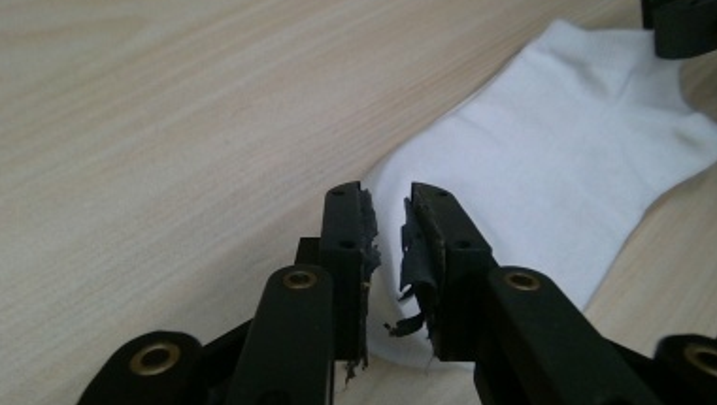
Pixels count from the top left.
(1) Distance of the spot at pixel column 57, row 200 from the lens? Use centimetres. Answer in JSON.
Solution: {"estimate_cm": 12.8}
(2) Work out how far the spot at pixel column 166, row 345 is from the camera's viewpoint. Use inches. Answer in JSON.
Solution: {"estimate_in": 2.4}
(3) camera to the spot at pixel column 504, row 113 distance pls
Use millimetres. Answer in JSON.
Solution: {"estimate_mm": 175}
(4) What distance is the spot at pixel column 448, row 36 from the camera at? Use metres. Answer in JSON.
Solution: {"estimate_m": 0.200}
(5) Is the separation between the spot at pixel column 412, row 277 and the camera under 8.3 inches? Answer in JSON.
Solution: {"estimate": true}
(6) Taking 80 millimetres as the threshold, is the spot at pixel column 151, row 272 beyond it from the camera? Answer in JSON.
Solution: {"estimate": true}
